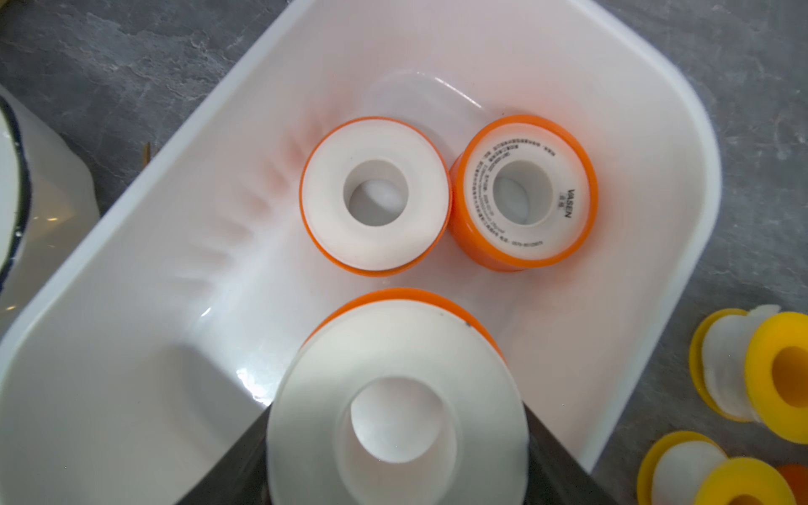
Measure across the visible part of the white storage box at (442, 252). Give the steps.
Actual size ≈ 20.2 cm
Edges: (74, 252), (700, 252)
Size in the image = 700 - 74 = 626 px
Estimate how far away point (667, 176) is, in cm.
11.3
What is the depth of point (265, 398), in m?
0.14
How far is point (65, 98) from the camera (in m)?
0.16
